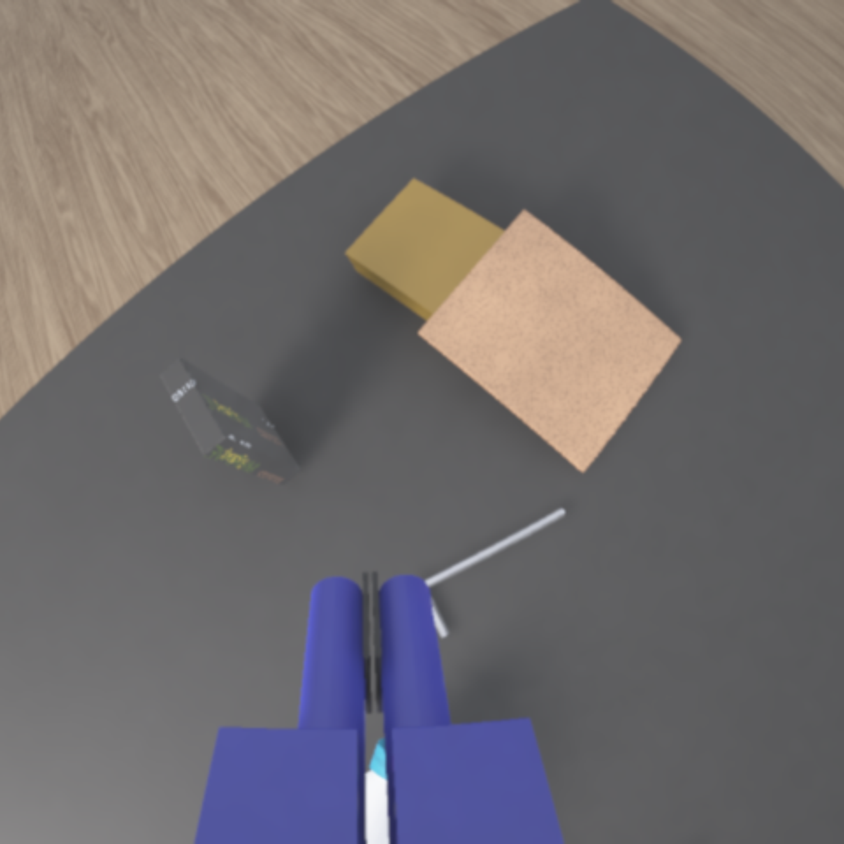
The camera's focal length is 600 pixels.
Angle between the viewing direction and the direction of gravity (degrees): 18°
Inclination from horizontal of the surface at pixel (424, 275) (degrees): 0°
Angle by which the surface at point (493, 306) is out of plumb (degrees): 76°
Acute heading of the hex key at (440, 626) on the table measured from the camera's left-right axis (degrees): 27°
